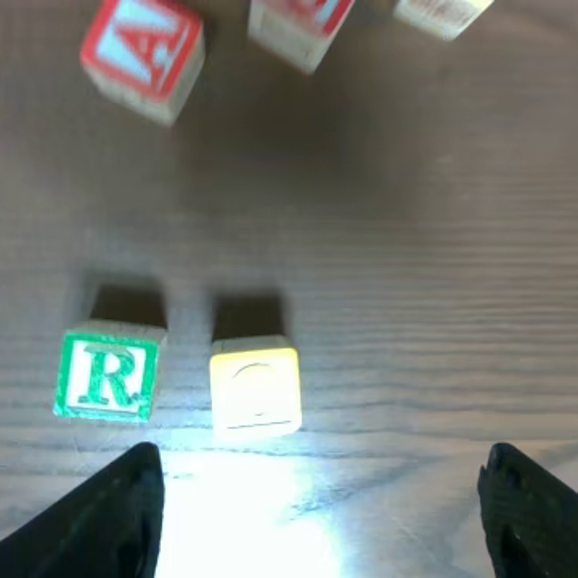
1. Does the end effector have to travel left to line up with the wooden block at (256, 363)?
yes
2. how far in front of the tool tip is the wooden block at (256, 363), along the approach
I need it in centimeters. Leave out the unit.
7.8
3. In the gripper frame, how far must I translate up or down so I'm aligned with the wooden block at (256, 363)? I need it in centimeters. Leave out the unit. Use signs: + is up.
-2.9
